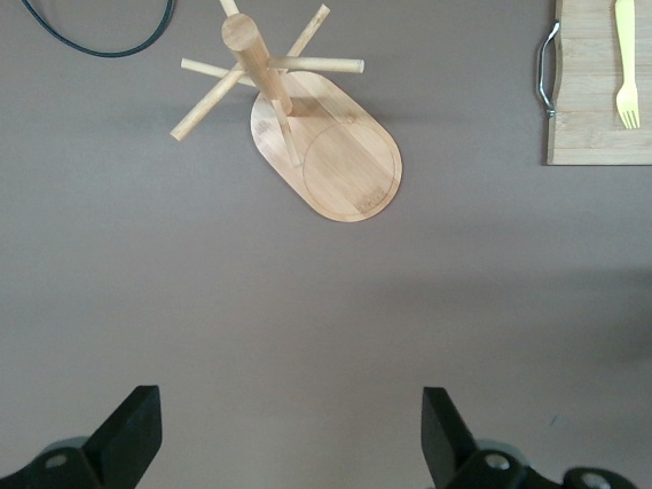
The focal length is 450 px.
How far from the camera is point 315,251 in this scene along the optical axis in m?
0.601

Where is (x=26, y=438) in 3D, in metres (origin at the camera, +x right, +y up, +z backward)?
(-0.437, -0.283, -0.634)

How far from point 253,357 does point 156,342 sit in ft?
0.453

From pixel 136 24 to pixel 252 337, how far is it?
17.28 inches

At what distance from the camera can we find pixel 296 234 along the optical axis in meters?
0.598

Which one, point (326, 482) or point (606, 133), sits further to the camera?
point (326, 482)

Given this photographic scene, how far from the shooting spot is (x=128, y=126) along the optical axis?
1.906 ft

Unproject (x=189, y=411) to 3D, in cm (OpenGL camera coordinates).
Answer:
(-19.5, -23.9, -62.9)

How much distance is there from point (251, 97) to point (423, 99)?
223mm

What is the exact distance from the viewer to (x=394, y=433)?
63.3 cm

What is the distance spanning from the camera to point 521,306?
2.003 ft

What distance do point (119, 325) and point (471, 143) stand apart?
0.539 meters

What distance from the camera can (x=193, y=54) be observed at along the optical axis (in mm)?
570

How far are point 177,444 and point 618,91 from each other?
0.761 metres

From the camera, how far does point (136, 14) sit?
1.845 ft

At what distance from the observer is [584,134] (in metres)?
0.566

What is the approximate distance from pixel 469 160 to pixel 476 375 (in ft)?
0.971

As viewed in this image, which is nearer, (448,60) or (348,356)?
(448,60)

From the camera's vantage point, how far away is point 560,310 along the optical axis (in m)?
0.612

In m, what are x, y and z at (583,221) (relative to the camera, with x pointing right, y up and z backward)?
(0.345, 0.031, -0.597)
